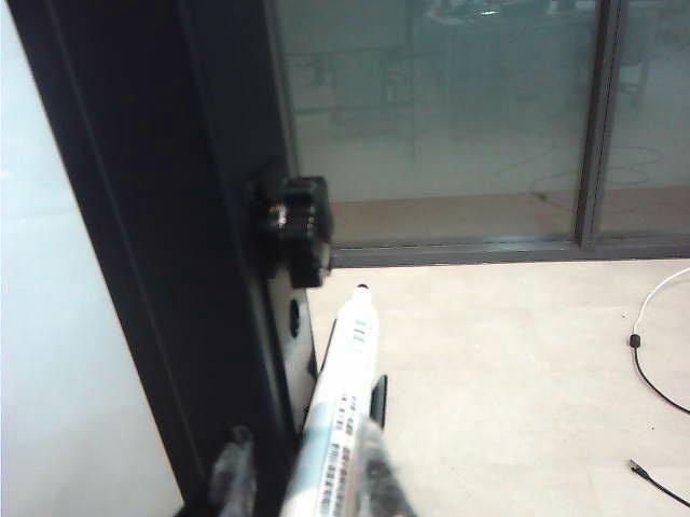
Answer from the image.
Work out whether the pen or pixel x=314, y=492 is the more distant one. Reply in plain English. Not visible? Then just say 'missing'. The pen, it's more distant.
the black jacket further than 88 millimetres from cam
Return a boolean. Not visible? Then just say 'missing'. missing
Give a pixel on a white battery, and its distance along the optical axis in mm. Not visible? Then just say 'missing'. missing
